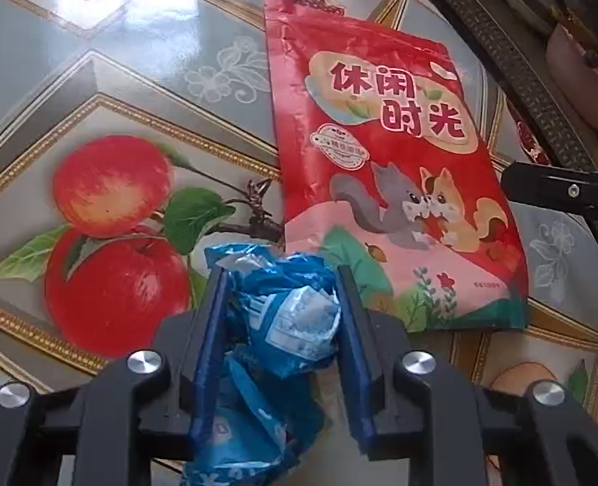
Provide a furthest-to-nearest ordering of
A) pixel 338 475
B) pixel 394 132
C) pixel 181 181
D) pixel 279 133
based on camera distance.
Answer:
1. pixel 394 132
2. pixel 279 133
3. pixel 181 181
4. pixel 338 475

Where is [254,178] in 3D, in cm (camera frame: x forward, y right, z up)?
(17.7, -1.8, 2.6)

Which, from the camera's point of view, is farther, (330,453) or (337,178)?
(337,178)

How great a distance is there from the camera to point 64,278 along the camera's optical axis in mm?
130

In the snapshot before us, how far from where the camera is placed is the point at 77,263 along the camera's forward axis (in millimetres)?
134

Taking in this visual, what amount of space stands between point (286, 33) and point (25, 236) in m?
0.17

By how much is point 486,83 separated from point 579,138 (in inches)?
18.24

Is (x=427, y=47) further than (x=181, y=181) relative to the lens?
Yes

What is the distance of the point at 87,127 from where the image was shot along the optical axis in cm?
15.4

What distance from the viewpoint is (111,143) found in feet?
0.51

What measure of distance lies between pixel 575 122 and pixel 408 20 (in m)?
0.52

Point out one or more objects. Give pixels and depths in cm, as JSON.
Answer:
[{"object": "crumpled blue wrapper", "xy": [274, 357], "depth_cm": 10.0}]

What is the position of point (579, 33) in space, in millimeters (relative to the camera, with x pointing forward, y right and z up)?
(561, 487, 330)

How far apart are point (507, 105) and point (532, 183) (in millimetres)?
136

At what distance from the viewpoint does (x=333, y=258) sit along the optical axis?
15.8cm

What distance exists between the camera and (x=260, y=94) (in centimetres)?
19.8

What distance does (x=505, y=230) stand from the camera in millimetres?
206

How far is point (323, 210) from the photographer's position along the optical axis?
16.9cm
